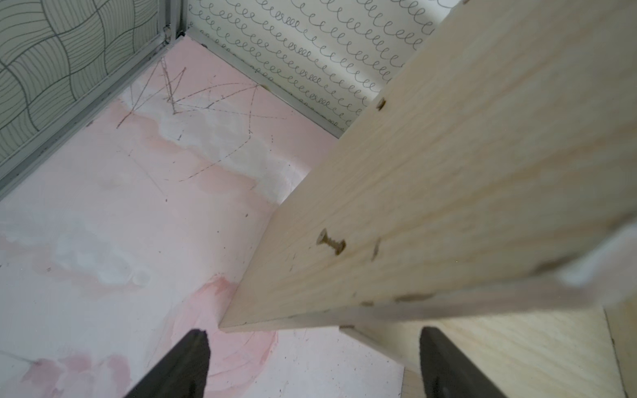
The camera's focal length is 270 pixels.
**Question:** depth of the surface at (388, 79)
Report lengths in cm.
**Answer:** 41.9

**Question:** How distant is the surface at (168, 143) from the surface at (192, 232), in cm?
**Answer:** 11.6

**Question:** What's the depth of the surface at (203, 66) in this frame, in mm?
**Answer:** 414

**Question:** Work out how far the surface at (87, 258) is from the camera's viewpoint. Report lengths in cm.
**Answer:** 27.2

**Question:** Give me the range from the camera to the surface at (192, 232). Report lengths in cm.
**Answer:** 32.4

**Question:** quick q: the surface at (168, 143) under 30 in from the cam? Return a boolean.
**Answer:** True

